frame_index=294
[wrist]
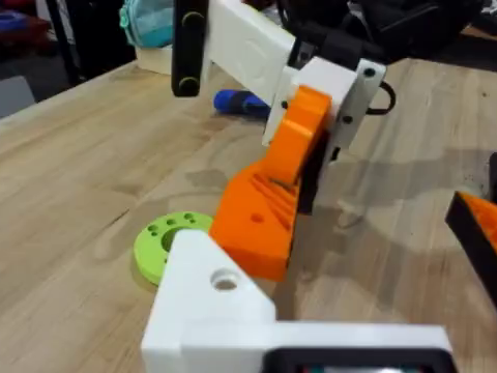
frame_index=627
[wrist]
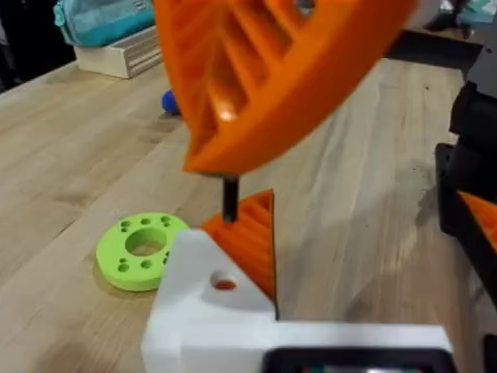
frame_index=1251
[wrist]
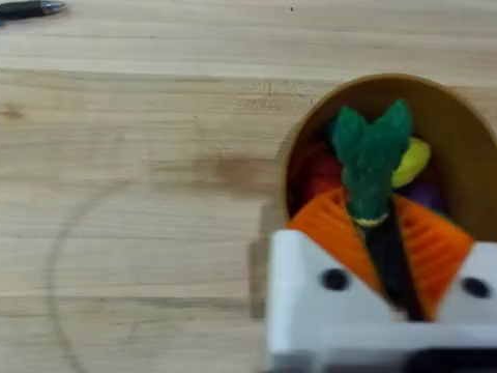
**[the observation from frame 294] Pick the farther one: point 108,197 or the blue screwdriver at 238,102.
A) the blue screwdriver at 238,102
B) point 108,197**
A

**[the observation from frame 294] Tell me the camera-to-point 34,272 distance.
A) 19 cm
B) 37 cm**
B

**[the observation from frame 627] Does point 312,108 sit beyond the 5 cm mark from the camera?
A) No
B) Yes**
B

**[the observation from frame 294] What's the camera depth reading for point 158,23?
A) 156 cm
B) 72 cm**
B

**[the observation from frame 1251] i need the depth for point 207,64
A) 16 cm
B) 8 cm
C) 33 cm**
C

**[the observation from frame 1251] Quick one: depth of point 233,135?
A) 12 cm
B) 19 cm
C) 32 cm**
C

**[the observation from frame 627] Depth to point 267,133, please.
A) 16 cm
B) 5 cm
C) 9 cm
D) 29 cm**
C

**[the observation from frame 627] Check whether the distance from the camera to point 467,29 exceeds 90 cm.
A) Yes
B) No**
A

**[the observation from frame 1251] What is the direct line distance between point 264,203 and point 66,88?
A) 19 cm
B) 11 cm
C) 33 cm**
A

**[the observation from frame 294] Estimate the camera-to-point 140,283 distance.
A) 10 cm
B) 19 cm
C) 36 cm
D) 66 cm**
C

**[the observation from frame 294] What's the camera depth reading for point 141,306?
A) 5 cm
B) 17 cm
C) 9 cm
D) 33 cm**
D

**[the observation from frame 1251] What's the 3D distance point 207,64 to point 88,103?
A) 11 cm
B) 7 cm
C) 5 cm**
A

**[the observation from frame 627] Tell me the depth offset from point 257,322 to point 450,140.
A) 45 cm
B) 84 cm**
A

